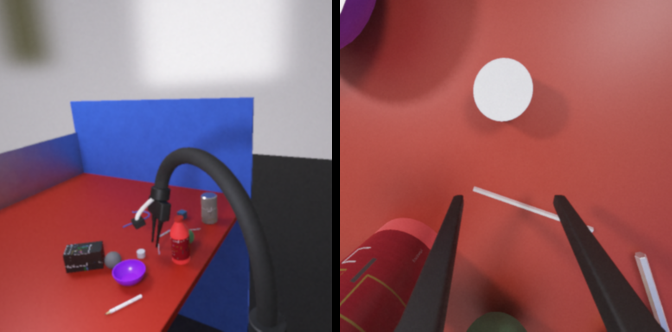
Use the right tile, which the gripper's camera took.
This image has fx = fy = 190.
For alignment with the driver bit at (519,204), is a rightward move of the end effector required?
yep
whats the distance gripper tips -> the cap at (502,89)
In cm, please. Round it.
about 5 centimetres
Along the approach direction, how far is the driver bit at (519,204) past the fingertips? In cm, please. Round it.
about 2 centimetres
